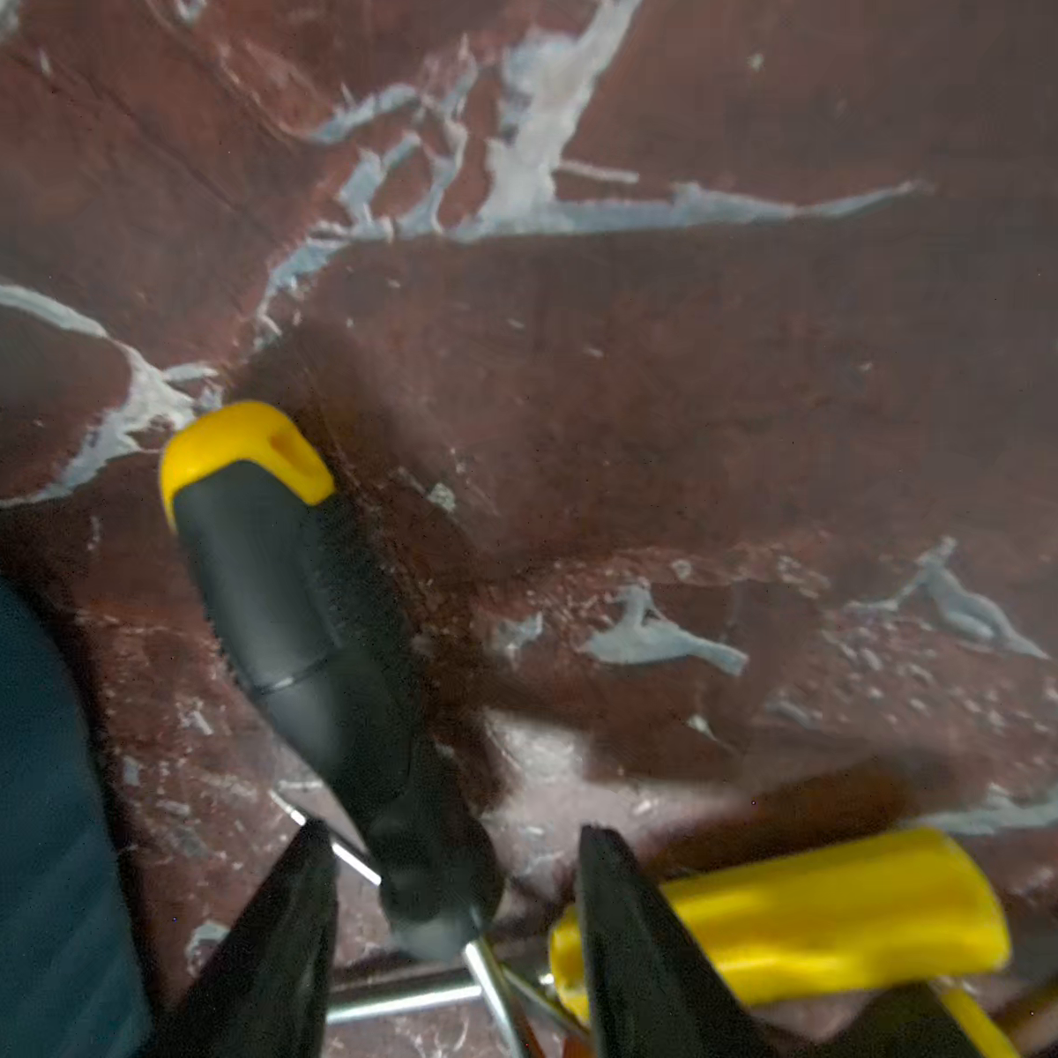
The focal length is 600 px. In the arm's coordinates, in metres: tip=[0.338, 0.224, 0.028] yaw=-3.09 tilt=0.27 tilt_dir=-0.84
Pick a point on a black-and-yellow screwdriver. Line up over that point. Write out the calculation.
Black-and-yellow screwdriver: pixel (301, 623)
Spot straight below the gripper: (458, 859)
Error right in the image ~ -0.022 m
Error up in the image ~ 0.038 m
Image right, in the arm's axes = (cos(yaw), sin(yaw)) = (cos(-3.09), sin(-3.09)) = (-0.999, -0.052)
Image up, in the arm's axes = (-sin(yaw), cos(yaw)) = (0.052, -0.999)
Move = error right * image right + error up * image up = -0.022 * (-0.999, -0.052) + 0.038 * (0.052, -0.999) = (0.024, -0.037) m
Target = tip + move = (0.338, 0.224) + (0.024, -0.037) = (0.362, 0.187) m
Length of the move = sqrt(0.024**2 + (-0.037)**2) = 0.044 m
Lined up already (within 0.02 m)? 0.044 >= 0.02, so no
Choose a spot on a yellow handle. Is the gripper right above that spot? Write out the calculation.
Yellow handle: pixel (787, 916)
Spot straight below the gripper: (458, 859)
Error right in the image ~ 0.051 m
Error up in the image ~ -0.005 m
Image right, in the arm's axes = (cos(yaw), sin(yaw)) = (cos(-3.09), sin(-3.09)) = (-0.999, -0.052)
Image up, in the arm's axes = (-sin(yaw), cos(yaw)) = (0.052, -0.999)
Move = error right * image right + error up * image up = 0.051 * (-0.999, -0.052) + (-0.005) * (0.052, -0.999) = (-0.051, 0.002) m
Target = tip + move = (0.338, 0.224) + (-0.051, 0.002) = (0.287, 0.226) m
Length of the move = sqrt((-0.051)**2 + 0.002**2) = 0.051 m
Lined up (within 0.02 m)? 0.051 >= 0.02, so no
